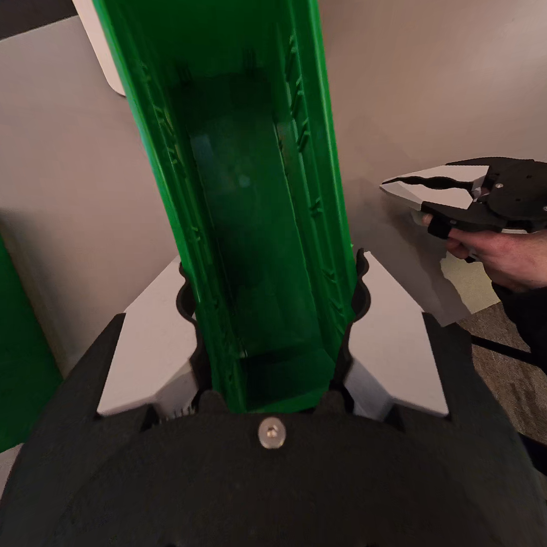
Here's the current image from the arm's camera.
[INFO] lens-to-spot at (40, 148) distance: 29.4 centimeters
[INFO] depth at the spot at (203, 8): 13.4 centimeters
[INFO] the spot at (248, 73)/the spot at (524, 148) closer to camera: The spot at (248, 73)
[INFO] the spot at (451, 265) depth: 33.7 centimeters
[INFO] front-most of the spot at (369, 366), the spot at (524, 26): The spot at (369, 366)
